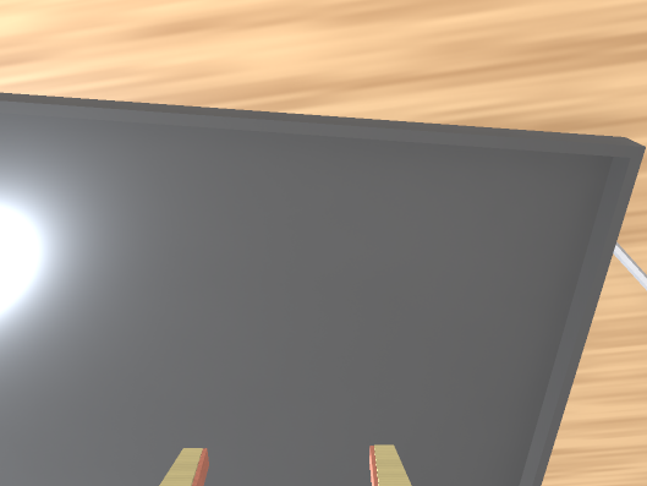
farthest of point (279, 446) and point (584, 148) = Point (279, 446).
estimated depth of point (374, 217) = 172 mm.
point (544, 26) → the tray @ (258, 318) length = 127 mm.
